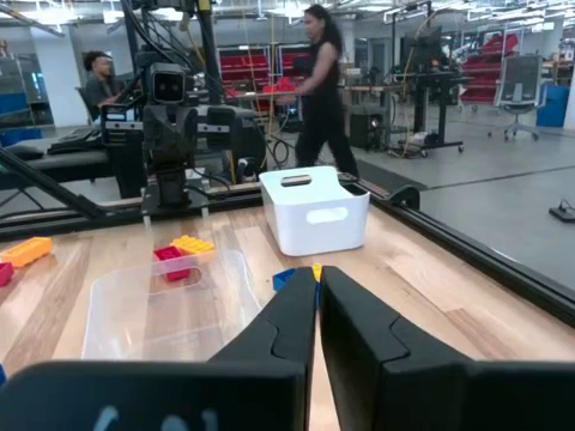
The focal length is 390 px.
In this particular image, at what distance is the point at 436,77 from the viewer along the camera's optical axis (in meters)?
4.645

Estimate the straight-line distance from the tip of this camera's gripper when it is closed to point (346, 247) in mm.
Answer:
471

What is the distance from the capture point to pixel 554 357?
339 mm

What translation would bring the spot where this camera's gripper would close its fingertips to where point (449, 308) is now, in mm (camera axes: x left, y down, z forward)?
(-164, 80, 305)

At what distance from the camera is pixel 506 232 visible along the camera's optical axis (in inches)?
108.49

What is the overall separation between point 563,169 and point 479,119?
1.491m

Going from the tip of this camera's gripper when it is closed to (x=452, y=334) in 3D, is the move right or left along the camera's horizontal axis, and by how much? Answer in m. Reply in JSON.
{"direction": "right", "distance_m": 0.149}

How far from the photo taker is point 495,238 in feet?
8.787

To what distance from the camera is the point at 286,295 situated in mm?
86

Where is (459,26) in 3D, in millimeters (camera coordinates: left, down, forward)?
(-2057, -2261, 4672)

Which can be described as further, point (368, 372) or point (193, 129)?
point (193, 129)

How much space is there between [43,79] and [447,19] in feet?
15.591

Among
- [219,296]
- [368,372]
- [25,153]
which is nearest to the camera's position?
[368,372]

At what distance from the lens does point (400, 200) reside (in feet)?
2.356

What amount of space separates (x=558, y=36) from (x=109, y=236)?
583.0 centimetres

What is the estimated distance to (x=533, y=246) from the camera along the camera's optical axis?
2.566 metres

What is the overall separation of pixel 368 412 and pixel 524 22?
5.881 meters

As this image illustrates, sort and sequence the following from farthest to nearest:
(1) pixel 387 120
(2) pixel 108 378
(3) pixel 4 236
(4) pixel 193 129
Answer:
(1) pixel 387 120, (3) pixel 4 236, (4) pixel 193 129, (2) pixel 108 378

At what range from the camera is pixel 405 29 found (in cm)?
470.6

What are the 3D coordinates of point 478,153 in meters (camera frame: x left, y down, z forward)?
(-2.297, -0.742, 4.704)

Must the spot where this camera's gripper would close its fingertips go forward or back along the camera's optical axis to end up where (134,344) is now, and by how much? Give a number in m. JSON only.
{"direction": "forward", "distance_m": 0.264}

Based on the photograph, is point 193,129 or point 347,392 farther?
point 193,129

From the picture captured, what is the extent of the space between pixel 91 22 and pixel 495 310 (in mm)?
4988

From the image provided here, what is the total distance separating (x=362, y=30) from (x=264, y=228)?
4736 mm

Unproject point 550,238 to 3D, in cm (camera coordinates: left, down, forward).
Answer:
(-178.7, 16.0, 265.4)

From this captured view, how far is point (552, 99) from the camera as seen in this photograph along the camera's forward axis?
16.723 feet

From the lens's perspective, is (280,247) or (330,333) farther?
(280,247)
